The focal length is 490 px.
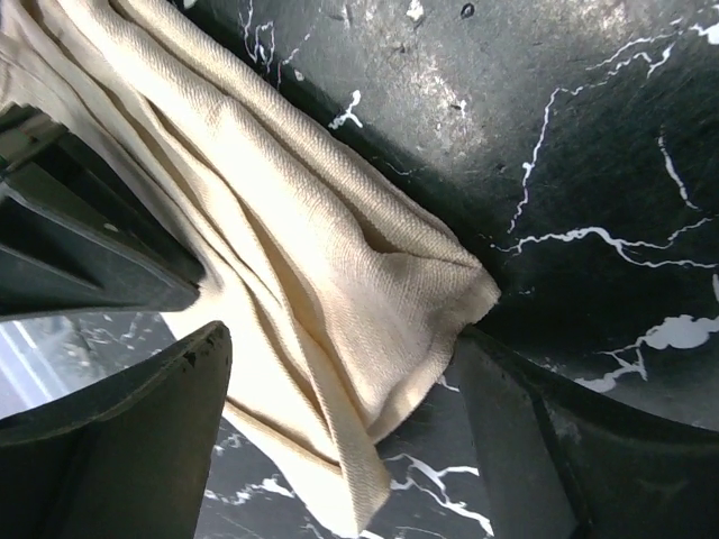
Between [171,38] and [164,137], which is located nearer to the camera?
[171,38]

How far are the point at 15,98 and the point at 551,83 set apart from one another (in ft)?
0.785

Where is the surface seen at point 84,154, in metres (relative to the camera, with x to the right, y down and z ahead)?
(-0.113, -0.047, 0.196)

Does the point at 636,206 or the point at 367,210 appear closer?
the point at 636,206

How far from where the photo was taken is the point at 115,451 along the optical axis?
0.245ft

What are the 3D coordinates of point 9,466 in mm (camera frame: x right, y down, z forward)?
(-38, 22, 52)

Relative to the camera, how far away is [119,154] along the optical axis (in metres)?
0.210

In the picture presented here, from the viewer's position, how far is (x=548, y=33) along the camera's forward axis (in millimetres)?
101

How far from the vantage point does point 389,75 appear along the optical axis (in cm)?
12.6

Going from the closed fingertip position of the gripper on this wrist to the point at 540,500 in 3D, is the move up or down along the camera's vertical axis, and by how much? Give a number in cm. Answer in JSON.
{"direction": "down", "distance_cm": 2.2}

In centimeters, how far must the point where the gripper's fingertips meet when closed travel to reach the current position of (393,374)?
2.2

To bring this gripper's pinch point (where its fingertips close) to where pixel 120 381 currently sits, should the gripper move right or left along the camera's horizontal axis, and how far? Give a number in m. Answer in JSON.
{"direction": "left", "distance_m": 0.042}

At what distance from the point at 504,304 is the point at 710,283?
48mm

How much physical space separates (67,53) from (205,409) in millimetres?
166

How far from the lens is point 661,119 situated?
3.77 inches

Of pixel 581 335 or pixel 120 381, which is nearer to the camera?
pixel 120 381

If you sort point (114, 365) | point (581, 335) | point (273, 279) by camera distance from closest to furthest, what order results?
point (581, 335)
point (273, 279)
point (114, 365)

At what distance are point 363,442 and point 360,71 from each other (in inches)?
4.95

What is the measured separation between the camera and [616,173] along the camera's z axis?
0.345ft

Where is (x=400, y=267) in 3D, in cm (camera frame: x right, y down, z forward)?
(1.2, 0.0, 13.8)

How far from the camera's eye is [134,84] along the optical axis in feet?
0.540

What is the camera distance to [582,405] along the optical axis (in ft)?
0.275

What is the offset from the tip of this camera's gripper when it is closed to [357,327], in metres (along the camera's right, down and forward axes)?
(0.005, -0.001, 0.006)

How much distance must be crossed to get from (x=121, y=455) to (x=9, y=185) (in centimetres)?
11.6

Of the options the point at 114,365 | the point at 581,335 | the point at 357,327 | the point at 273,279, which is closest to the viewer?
the point at 581,335

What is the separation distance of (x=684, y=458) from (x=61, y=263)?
7.59 inches

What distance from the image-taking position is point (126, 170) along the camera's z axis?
0.700ft
